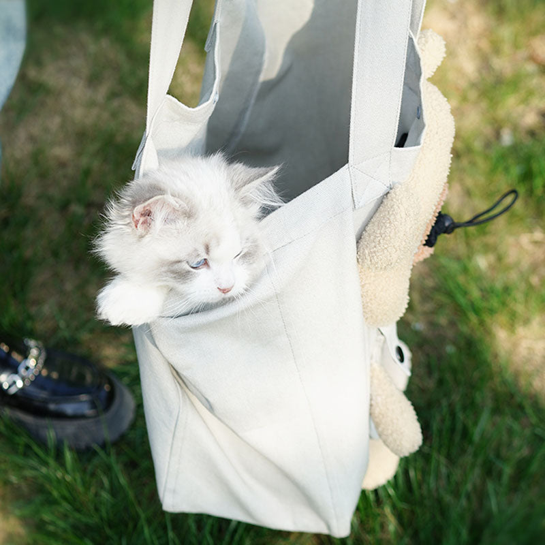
- estimated width of the fluffy white kitten: 0.106 m
- approx. length of the cream plush teddy toy: 0.326 m
- distance from camera to the fluffy white kitten: 0.625 m
